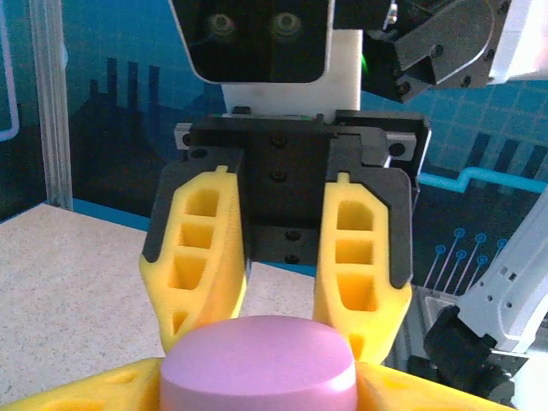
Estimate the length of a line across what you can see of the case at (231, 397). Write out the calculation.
Real span ~ 3.6 cm
Opposite edges: (161, 397), (356, 397)
Span in pixels = 356 - 161 = 195 px
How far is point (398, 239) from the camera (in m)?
0.110
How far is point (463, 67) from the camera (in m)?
0.203
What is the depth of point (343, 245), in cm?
11.3
